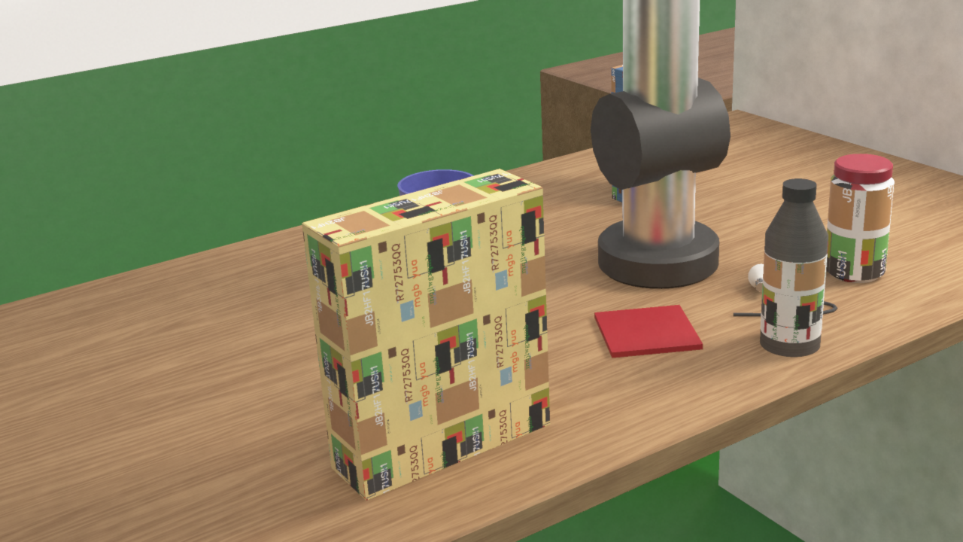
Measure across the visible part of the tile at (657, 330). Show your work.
Real size ≈ 9.0 cm
Edges: (602, 335), (692, 327)
Size in the image = √((692 − 602)² + (335 − 327)²) = 90 px
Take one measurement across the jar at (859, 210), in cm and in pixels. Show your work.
Real size ≈ 13.6 cm
Edges: (852, 282), (865, 153)
Size in the image = √((865 − 852)² + (282 − 153)²) = 130 px
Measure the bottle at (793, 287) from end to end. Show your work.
Real size ≈ 16.9 cm
Edges: (789, 356), (800, 178)
Size in the image = √((800 − 789)² + (356 − 178)²) = 178 px
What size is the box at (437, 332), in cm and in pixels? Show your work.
Real size ≈ 22.7 cm
Edges: (420, 191), (453, 463)
Size in the image = √((453 − 420)² + (463 − 191)²) = 274 px
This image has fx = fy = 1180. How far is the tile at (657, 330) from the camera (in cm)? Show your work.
Distance = focal length × real size ÷ size in the image = 1180 × 9.0 ÷ 90 = 118.0 cm
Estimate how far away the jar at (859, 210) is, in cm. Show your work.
Distance = focal length × real size ÷ size in the image = 1180 × 13.6 ÷ 130 = 123.4 cm
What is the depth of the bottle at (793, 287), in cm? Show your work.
Distance = focal length × real size ÷ size in the image = 1180 × 16.9 ÷ 178 = 112.0 cm
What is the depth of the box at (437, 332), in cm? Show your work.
Distance = focal length × real size ÷ size in the image = 1180 × 22.7 ÷ 274 = 97.8 cm
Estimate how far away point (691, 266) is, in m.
1.261
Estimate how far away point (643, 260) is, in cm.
126.0
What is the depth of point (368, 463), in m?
0.927
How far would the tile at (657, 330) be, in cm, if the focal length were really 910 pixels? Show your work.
Distance = focal length × real size ÷ size in the image = 910 × 9.0 ÷ 90 = 91.0 cm
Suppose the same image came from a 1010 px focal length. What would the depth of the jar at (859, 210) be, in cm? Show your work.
Distance = focal length × real size ÷ size in the image = 1010 × 13.6 ÷ 130 = 105.7 cm
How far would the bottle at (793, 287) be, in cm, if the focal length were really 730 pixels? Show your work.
Distance = focal length × real size ÷ size in the image = 730 × 16.9 ÷ 178 = 69.3 cm
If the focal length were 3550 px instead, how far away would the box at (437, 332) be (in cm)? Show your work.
Distance = focal length × real size ÷ size in the image = 3550 × 22.7 ÷ 274 = 294.1 cm
